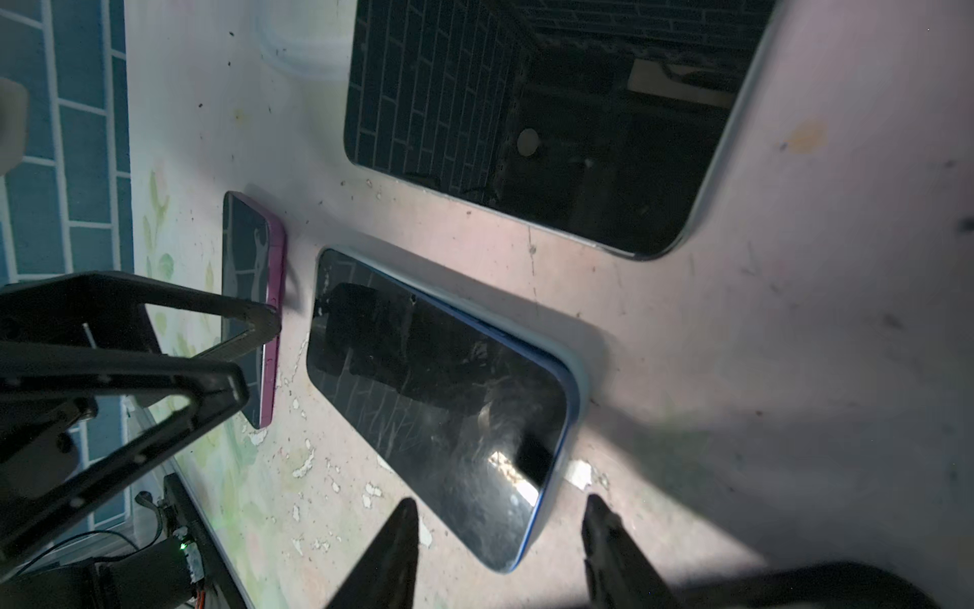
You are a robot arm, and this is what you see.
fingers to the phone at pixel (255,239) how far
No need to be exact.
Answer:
That's about 21 cm.
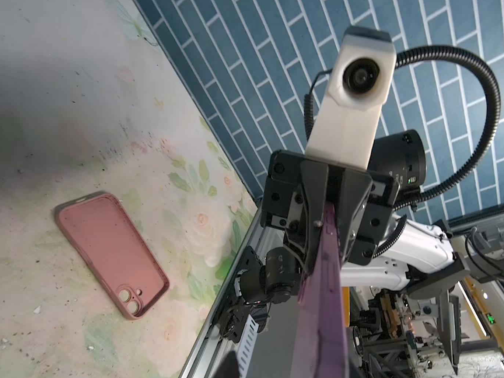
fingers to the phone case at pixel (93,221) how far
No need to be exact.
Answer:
That's about 32 cm.
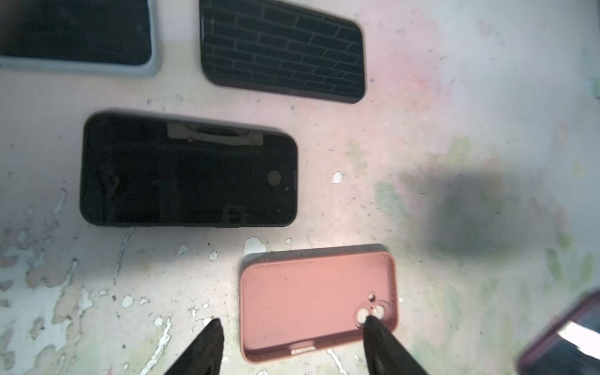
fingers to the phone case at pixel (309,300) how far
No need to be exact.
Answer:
That's about 10 cm.
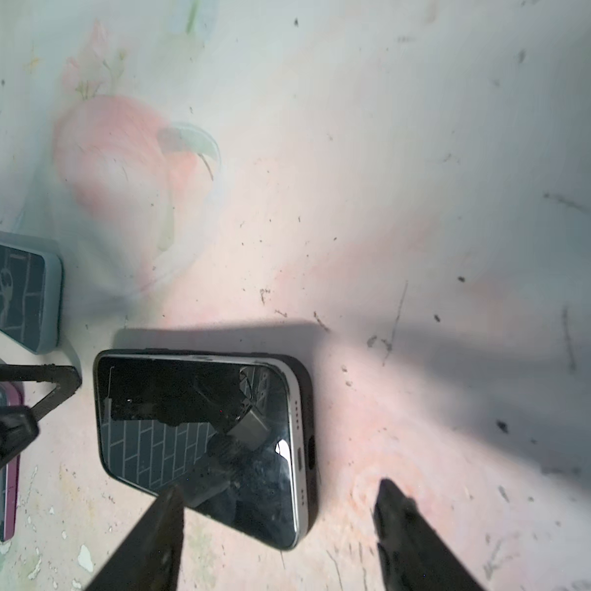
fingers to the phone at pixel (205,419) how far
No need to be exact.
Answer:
That's about 7 cm.
